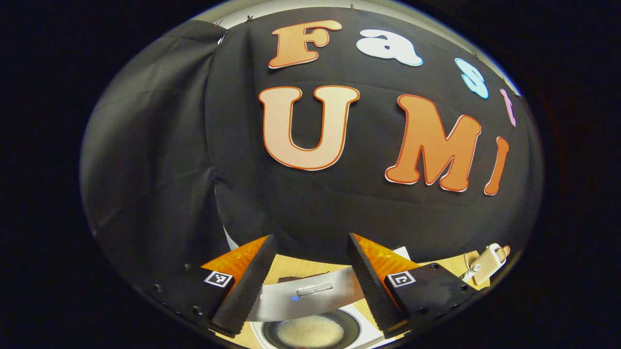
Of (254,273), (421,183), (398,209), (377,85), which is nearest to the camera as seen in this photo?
(254,273)

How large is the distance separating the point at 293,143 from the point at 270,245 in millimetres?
404

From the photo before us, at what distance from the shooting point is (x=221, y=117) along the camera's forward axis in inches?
20.24

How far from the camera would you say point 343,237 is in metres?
0.565

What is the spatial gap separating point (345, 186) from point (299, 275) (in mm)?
400

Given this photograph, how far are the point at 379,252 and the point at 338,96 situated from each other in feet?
1.483

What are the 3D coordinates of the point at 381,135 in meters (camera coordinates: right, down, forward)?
(0.209, -0.135, 0.409)

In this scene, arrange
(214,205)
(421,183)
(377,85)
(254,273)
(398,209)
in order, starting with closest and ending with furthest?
(254,273) → (377,85) → (421,183) → (398,209) → (214,205)

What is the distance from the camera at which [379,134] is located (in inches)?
16.13

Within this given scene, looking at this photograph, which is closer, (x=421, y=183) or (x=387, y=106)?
(x=387, y=106)

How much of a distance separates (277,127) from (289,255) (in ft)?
2.274

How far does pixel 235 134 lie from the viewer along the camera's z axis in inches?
21.34

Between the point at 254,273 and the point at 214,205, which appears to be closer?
the point at 254,273

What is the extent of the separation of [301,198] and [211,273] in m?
0.488

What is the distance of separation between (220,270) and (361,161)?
451 millimetres

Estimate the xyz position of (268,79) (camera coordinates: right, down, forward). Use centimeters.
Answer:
(-14.7, -38.8, 43.1)

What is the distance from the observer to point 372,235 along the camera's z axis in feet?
1.734

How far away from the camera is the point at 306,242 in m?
0.634

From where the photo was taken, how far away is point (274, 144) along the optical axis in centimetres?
51.2

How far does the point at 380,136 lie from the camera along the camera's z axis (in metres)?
0.411

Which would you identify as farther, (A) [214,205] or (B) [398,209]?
(A) [214,205]

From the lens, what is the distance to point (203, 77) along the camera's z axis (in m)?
0.421

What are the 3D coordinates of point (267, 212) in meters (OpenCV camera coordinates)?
(-0.194, 0.181, 0.659)
